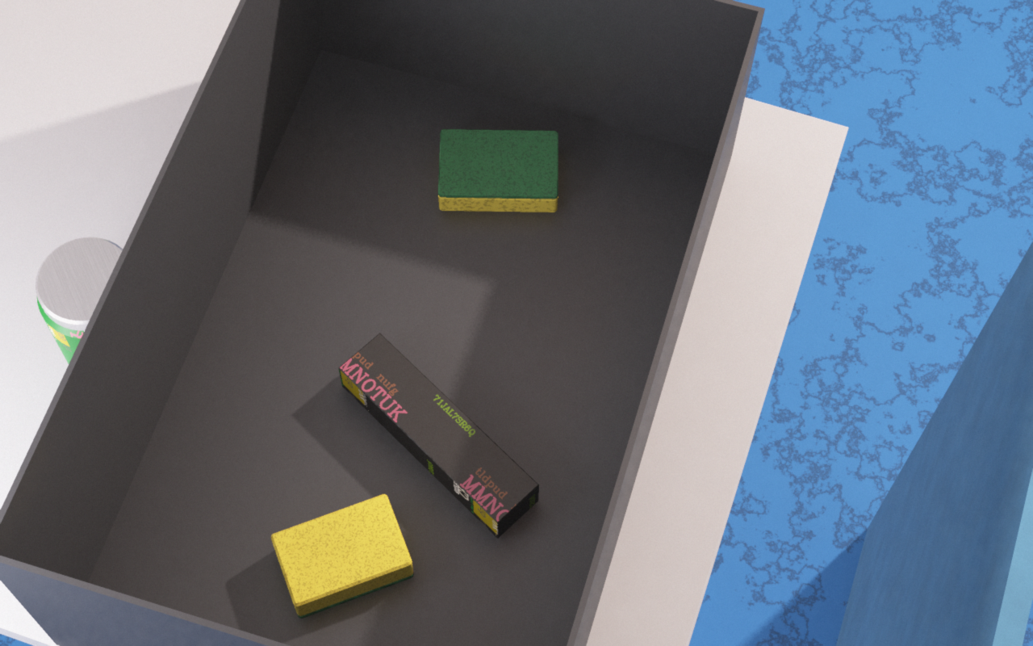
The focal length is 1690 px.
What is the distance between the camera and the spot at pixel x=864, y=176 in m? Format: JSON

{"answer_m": 2.63}

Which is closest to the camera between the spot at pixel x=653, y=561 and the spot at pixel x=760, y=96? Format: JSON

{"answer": "spot at pixel x=653, y=561"}

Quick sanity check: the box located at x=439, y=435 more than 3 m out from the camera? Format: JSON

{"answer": false}

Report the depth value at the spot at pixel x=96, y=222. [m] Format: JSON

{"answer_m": 1.51}

